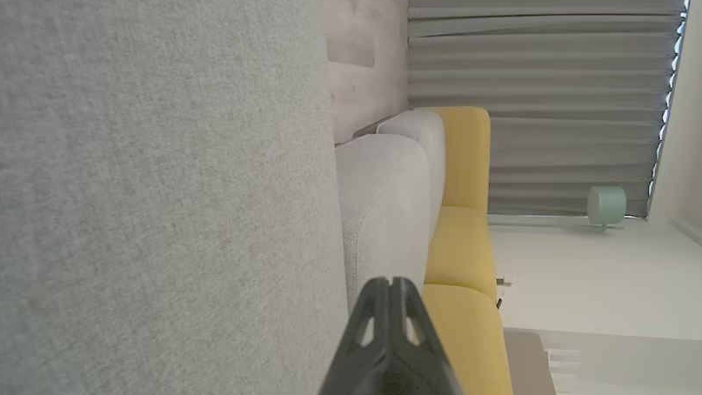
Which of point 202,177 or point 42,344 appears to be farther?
point 202,177

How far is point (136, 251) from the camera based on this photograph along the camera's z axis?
0.193m

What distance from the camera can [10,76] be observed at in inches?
5.73

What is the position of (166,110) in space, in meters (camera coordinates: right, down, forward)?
(-0.091, -0.043, 0.226)

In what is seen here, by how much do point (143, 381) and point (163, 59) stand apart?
0.156m

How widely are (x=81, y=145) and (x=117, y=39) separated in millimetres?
55

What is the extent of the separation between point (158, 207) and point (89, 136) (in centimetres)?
4.8

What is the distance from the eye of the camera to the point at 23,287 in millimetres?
139

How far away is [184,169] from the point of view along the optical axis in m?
0.235

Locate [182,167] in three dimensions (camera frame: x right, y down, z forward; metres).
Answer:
(-0.088, -0.015, 0.234)

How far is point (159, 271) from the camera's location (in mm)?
207

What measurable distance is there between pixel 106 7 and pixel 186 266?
0.397ft

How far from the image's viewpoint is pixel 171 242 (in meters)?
0.218

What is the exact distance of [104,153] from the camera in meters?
0.181

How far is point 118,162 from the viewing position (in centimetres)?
18.9

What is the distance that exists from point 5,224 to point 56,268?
23 mm

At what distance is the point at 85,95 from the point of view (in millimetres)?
175

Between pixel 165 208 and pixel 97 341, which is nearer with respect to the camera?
pixel 97 341

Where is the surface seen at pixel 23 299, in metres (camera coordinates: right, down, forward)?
(-0.106, 0.033, 0.139)

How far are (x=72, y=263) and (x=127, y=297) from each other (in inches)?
1.28
